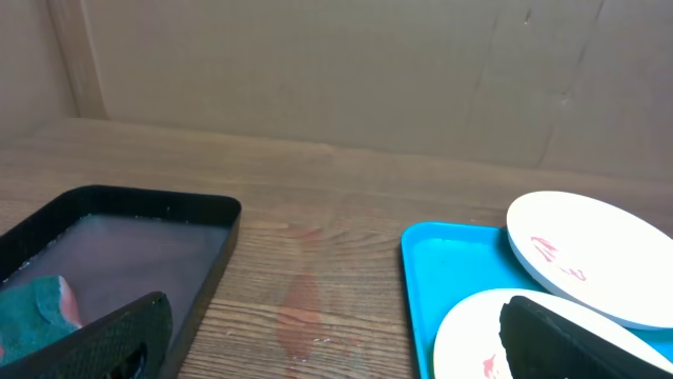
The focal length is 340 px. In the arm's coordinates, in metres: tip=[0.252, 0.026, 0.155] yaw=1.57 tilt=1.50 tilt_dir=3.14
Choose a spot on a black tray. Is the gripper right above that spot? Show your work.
Black tray: at (97, 214)
Going straight down, the gripper lands: below the image
Error right in the image ≈ -0.254 m
Error up in the image ≈ 0.248 m
Image right, in the arm's axes = (cos(yaw), sin(yaw)) = (cos(1.57), sin(1.57)) = (0.001, 1.000)
Image up, in the arm's axes = (-sin(yaw), cos(yaw)) = (-1.000, 0.001)
Move = error right × image right + error up × image up = -0.254 × (0.001, 1.000) + 0.248 × (-1.000, 0.001) = (-0.248, -0.254) m
Target = tip + move = (0.252, 0.026) + (-0.248, -0.254) = (0.004, -0.228) m
Distance to move = √((-0.248)² + (-0.254)²) = 0.355 m
Lined up (within 0.02 m)? 0.355 ≥ 0.02, so no
